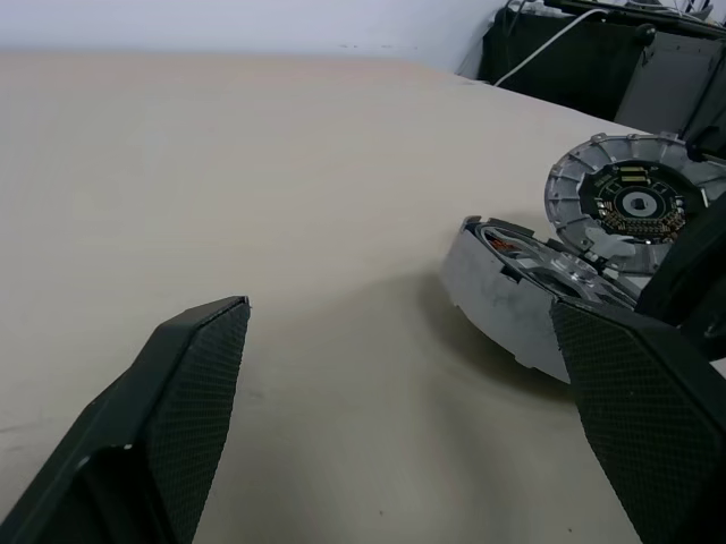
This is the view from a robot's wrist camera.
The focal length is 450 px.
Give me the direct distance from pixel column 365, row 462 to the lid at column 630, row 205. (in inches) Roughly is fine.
About 7 inches.
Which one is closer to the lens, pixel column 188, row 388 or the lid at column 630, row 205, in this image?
Should be pixel column 188, row 388.
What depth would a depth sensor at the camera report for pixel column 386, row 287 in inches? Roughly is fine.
About 8 inches.
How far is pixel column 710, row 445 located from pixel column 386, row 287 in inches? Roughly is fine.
It's about 6 inches.
